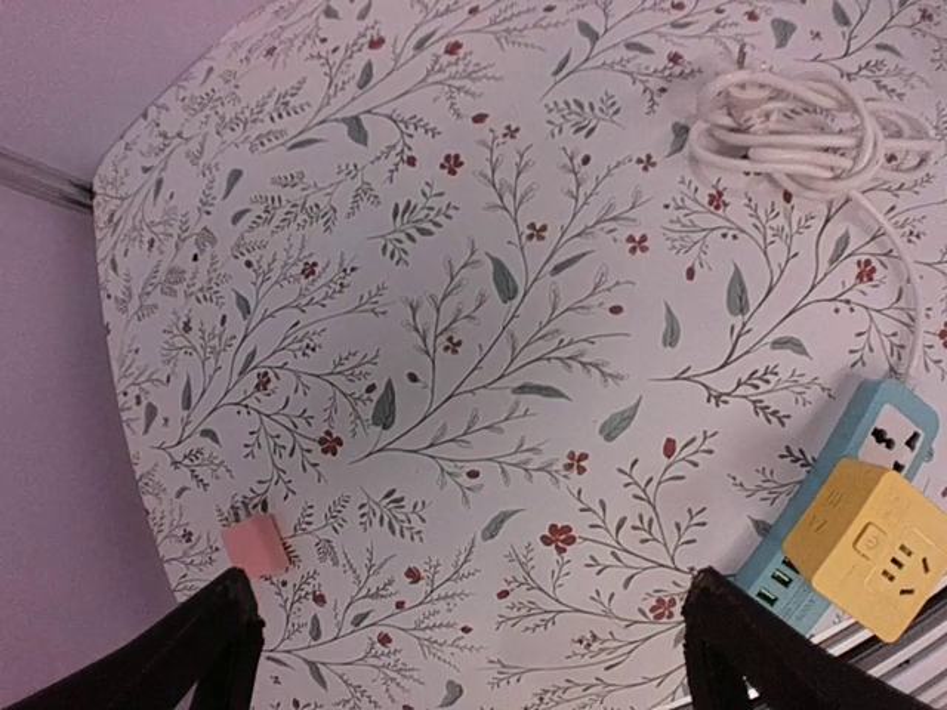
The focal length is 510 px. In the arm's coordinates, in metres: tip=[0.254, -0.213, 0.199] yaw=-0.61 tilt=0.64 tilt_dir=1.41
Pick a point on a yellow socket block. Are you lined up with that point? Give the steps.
Yellow socket block: at (869, 540)
Going straight down, the gripper lands at: (574, 483)
Gap right in the image ~ 0.135 m
Gap up in the image ~ -0.018 m
Image right, in the arm's axes = (cos(yaw), sin(yaw)) = (cos(-0.61), sin(-0.61)) = (0.820, -0.573)
Image up, in the arm's axes = (-sin(yaw), cos(yaw)) = (0.573, 0.820)
Move = gap right * image right + gap up * image up = 0.135 * (0.820, -0.573) + (-0.018) * (0.573, 0.820) = (0.100, -0.092) m
Goal = tip + move = (0.254, -0.213) + (0.100, -0.092) = (0.354, -0.305) m
Length of the move = sqrt(0.100**2 + (-0.092)**2) = 0.136 m
Lined up (within 0.02 m)? 0.136 >= 0.02, so no
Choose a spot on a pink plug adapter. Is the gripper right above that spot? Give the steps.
Pink plug adapter: at (252, 540)
Going straight down, the gripper lands at: (574, 483)
Gap right in the image ~ -0.216 m
Gap up in the image ~ -0.054 m
Image right, in the arm's axes = (cos(yaw), sin(yaw)) = (cos(-0.61), sin(-0.61)) = (0.820, -0.573)
Image up, in the arm's axes = (-sin(yaw), cos(yaw)) = (0.573, 0.820)
Move = gap right * image right + gap up * image up = -0.216 * (0.820, -0.573) + (-0.054) * (0.573, 0.820) = (-0.208, 0.079) m
Goal = tip + move = (0.254, -0.213) + (-0.208, 0.079) = (0.046, -0.134) m
Length of the move = sqrt((-0.208)**2 + 0.079**2) = 0.222 m
Lined up (within 0.02 m)? 0.222 >= 0.02, so no
